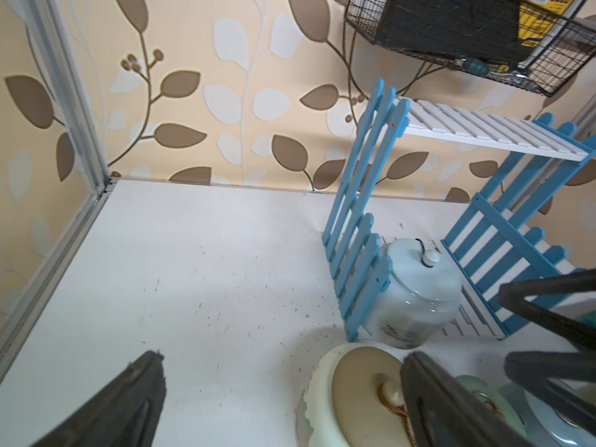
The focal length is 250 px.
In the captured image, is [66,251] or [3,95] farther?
[66,251]

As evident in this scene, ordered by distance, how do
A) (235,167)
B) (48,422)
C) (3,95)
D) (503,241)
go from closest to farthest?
(48,422), (3,95), (503,241), (235,167)

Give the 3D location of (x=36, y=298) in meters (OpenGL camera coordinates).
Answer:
(-0.392, -0.105, -0.354)

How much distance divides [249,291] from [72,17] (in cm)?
50.5

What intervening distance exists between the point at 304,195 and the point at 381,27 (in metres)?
0.36

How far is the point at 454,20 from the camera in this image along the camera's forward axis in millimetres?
341

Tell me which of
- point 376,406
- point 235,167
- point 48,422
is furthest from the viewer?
point 235,167

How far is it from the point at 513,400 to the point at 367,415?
0.733ft

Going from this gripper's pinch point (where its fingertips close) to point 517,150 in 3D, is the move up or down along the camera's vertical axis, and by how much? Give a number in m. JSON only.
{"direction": "up", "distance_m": 0.138}

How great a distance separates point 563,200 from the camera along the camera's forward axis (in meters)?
0.76

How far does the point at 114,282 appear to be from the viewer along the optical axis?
0.37 metres

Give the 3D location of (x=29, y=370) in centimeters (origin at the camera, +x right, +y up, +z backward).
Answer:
(-31.3, -15.9, -27.4)

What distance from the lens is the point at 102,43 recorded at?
0.41 meters

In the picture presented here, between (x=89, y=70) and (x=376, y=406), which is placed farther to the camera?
(x=89, y=70)

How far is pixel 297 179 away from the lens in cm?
65.9

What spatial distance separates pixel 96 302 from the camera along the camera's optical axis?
1.122ft

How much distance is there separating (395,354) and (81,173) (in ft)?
2.19

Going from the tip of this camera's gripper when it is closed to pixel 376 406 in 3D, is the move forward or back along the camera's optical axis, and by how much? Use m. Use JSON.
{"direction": "forward", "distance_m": 0.133}

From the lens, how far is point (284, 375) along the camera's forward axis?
33.2cm

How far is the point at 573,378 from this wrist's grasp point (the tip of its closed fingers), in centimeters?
16.2

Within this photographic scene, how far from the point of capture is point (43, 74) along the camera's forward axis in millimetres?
384

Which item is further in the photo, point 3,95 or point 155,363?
point 3,95

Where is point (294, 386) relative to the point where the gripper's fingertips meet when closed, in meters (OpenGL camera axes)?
(-0.001, -0.149, -0.231)

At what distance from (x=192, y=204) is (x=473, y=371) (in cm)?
57.1

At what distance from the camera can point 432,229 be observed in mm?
648

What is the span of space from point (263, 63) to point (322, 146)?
0.716 feet

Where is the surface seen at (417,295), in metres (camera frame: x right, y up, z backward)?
(0.144, -0.082, -0.311)
